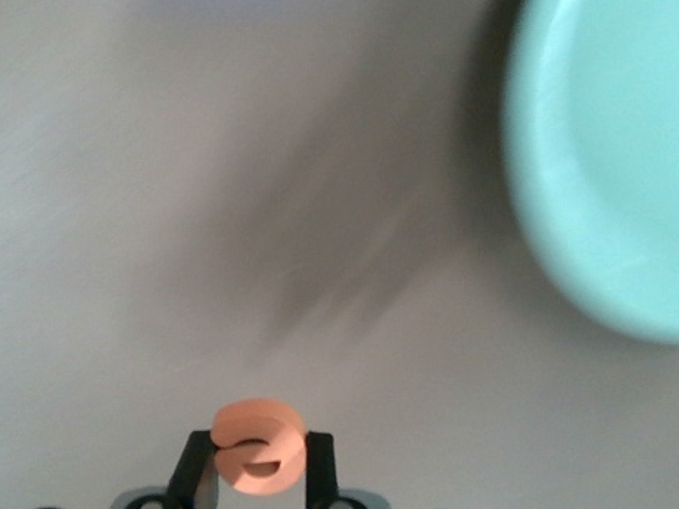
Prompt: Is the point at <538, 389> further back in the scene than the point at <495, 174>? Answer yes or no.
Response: Yes

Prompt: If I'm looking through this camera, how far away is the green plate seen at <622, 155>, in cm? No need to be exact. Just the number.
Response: 22

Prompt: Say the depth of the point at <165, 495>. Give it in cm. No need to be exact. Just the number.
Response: 12

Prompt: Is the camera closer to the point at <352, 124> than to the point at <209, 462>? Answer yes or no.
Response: No

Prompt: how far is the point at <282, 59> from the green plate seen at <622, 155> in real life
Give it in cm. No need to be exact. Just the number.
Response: 13

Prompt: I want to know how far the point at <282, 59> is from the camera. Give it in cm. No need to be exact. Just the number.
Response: 19

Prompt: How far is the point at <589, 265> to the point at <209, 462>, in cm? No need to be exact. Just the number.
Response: 15

